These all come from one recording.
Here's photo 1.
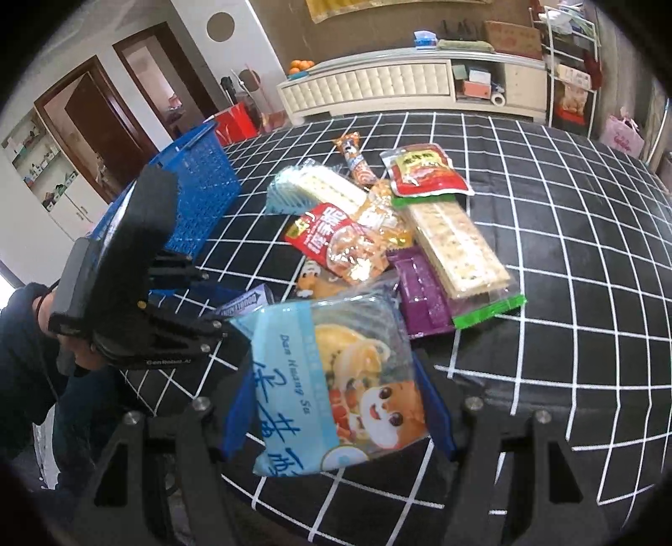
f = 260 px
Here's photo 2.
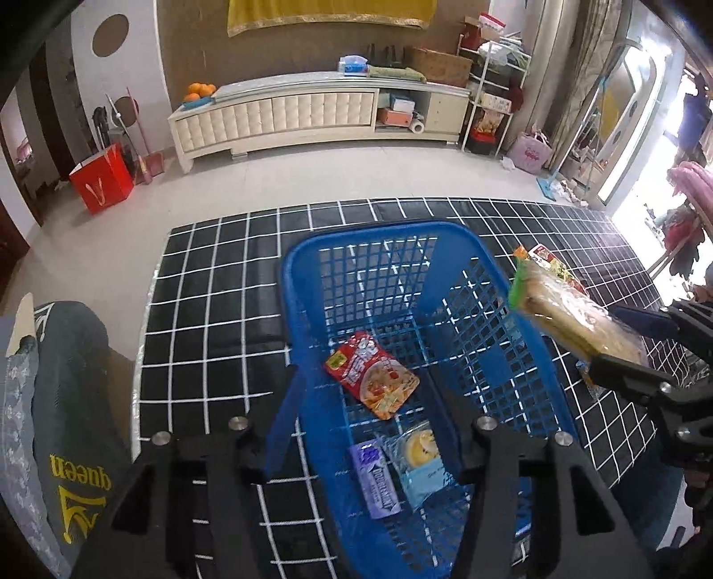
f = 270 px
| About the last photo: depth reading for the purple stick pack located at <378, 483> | 197 mm |
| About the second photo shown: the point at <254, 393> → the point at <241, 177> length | 1222 mm |
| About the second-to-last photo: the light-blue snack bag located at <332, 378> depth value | 89 mm |
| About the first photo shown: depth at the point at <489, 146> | 262 mm |
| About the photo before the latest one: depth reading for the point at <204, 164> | 282 mm |
